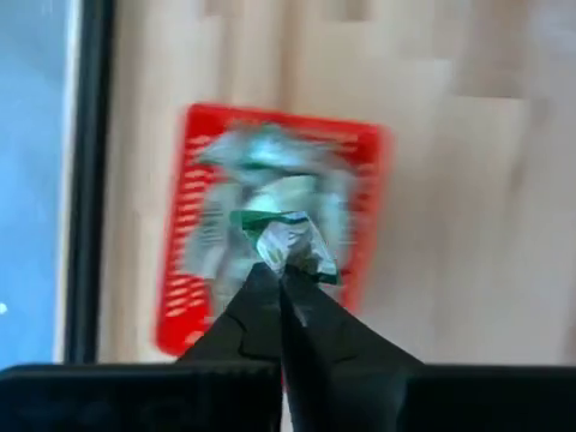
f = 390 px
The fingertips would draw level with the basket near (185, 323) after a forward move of 11.8 cm.
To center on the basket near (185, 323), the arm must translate left.
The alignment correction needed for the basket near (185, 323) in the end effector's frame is 5.0 cm to the left and 9.5 cm down.
